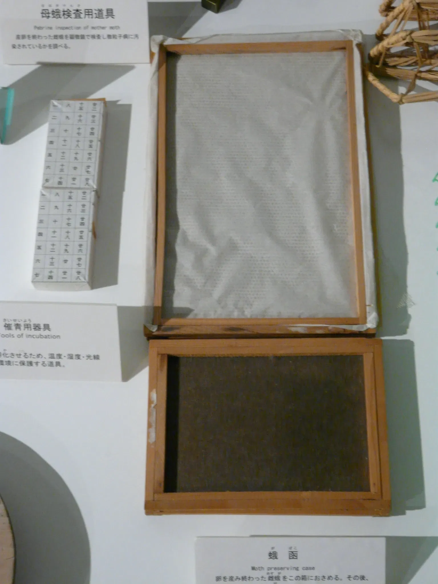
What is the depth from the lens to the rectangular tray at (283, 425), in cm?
128.4
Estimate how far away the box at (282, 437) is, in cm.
128.4
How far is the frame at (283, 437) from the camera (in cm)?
128.4
